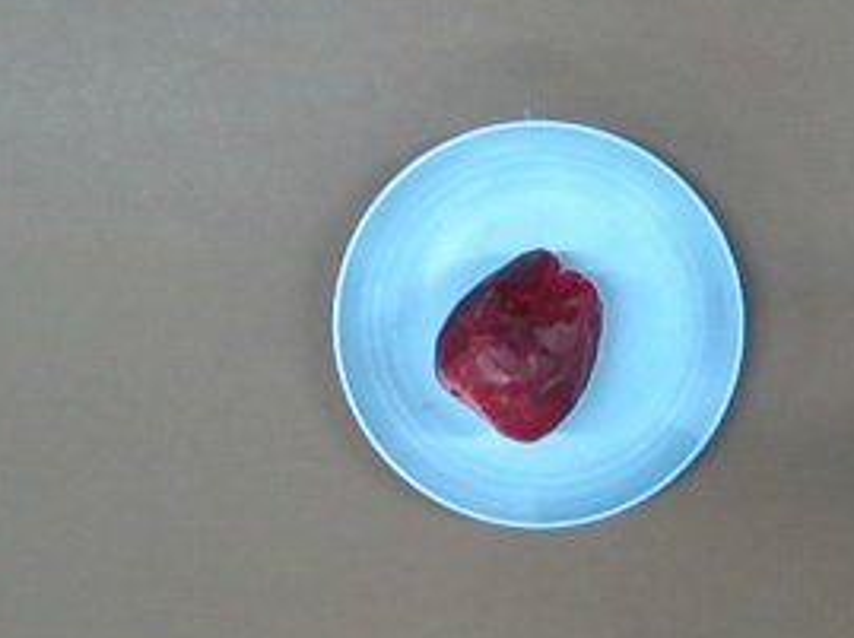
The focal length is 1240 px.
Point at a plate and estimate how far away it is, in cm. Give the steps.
Position in the image: (522, 185)
Endpoints: (394, 180), (684, 469)
Span in the image = √((684 − 394)² + (469 − 180)²) = 409 px
Physical span ≈ 20.0 cm
Distance = focal length × physical span / span in the image = 1240 × 20.0 / 409 = 60.6 cm
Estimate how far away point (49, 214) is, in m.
0.612
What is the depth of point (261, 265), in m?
0.615
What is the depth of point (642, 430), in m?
0.615
